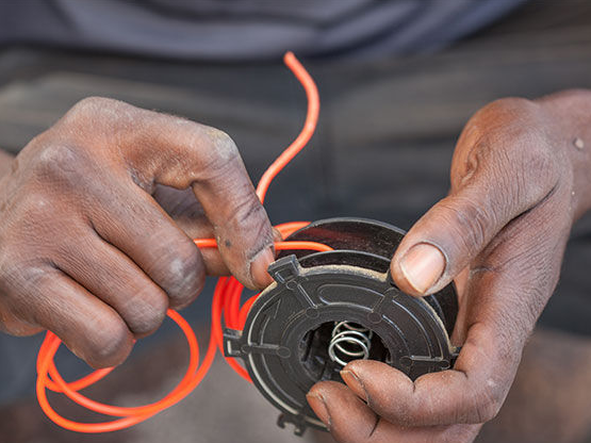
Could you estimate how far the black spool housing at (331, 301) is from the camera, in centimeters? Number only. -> 32.6
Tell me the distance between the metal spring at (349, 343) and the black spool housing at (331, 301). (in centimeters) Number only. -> 3.4
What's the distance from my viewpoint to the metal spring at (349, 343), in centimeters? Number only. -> 35.6
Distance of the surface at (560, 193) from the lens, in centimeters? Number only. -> 36.8
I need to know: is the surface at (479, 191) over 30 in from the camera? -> no
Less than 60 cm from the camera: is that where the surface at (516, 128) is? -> yes
